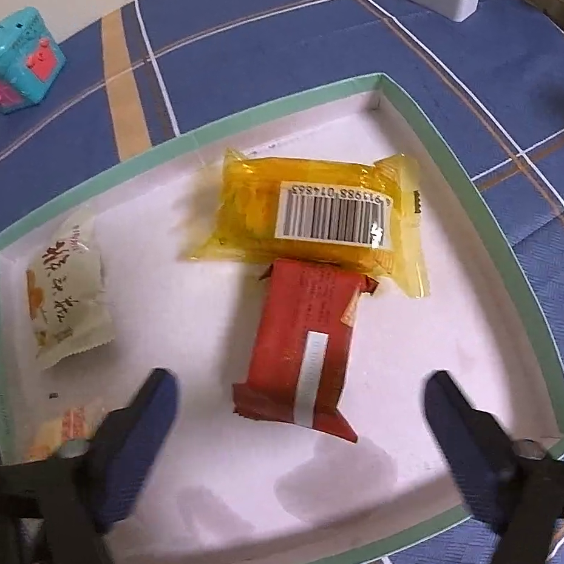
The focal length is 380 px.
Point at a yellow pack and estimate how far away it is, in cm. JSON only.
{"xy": [352, 217], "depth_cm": 15.4}
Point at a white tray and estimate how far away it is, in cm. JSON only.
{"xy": [244, 505], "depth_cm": 15.8}
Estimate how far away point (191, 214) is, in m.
0.212
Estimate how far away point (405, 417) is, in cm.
16.6
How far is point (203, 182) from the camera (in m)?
0.219
